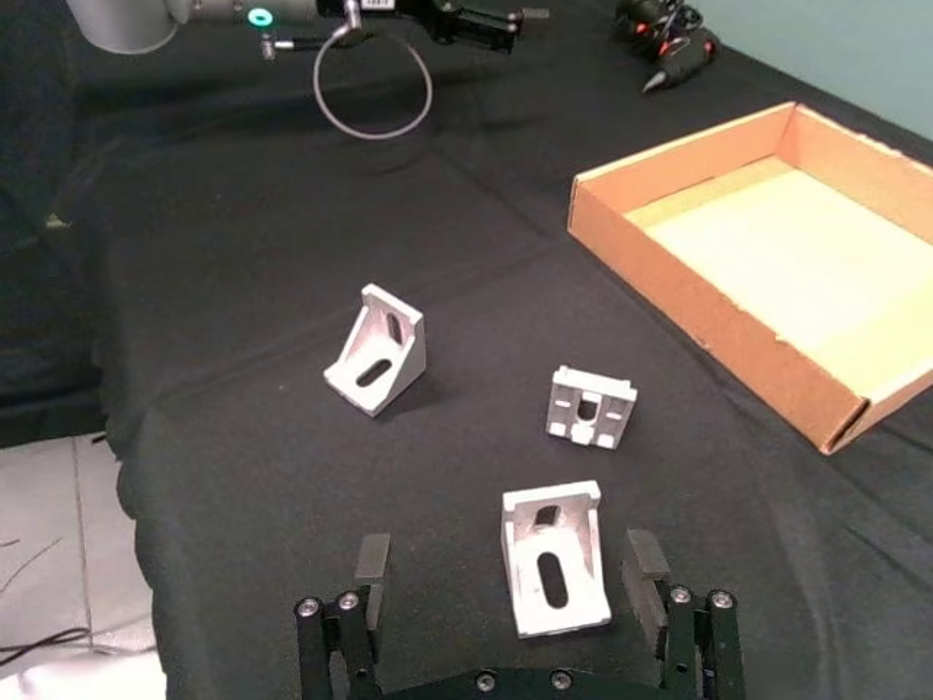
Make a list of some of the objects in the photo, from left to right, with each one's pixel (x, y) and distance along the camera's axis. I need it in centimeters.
- silver metal angle bracket: [384, 353]; 29.5 cm
- silver metal angle bracket: [550, 535]; 22.8 cm
- silver metal angle bracket: [585, 407]; 25.8 cm
- cardboard box: [792, 245]; 36.7 cm

